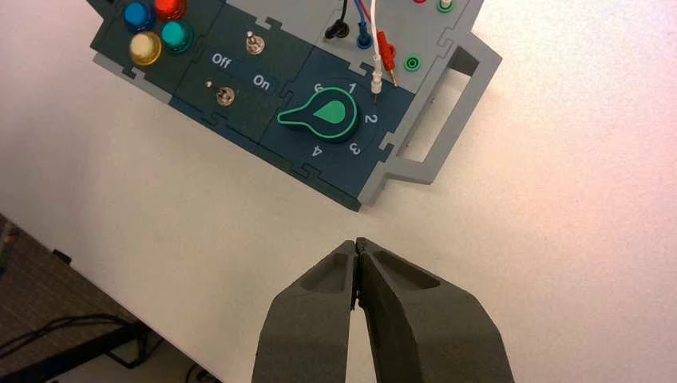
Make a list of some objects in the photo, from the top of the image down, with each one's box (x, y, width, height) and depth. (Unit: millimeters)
- gray control panel box: [88, 0, 413, 211]; 307 mm
- red banana plug: [377, 30, 21, 57]; 269 mm

